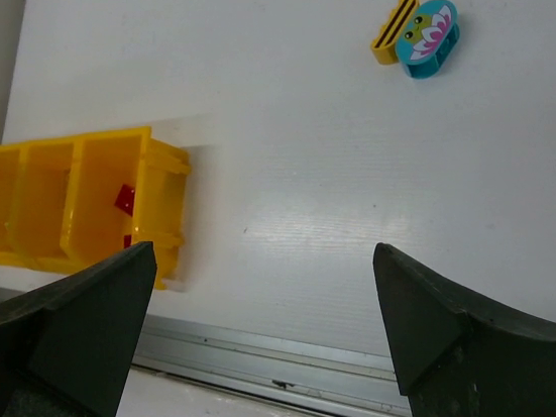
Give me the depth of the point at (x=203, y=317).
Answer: Approximately 0.452 m
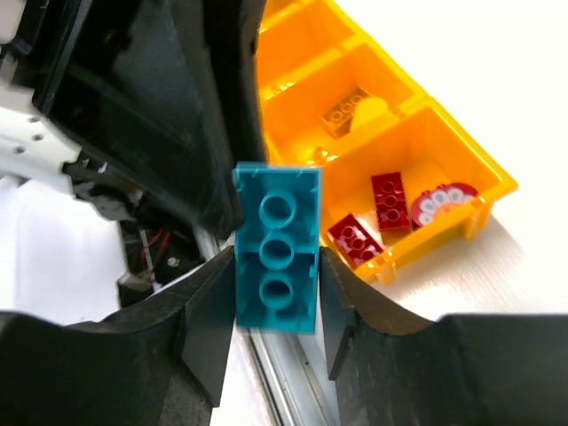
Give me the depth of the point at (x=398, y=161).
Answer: Approximately 0.372 m
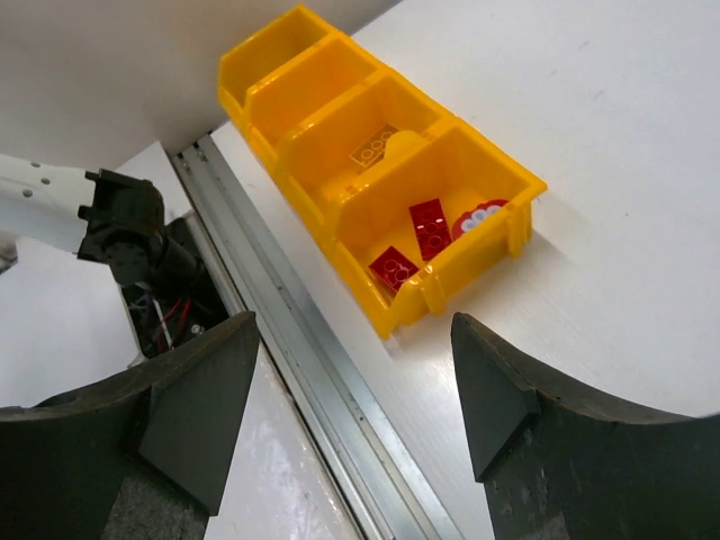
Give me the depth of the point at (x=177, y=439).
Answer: Approximately 0.089 m
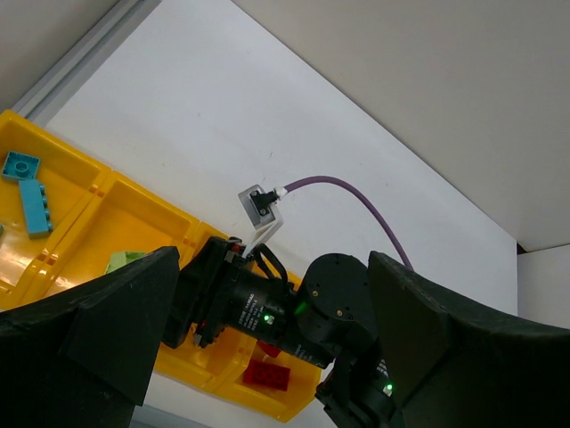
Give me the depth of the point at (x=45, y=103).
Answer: Approximately 0.472 m
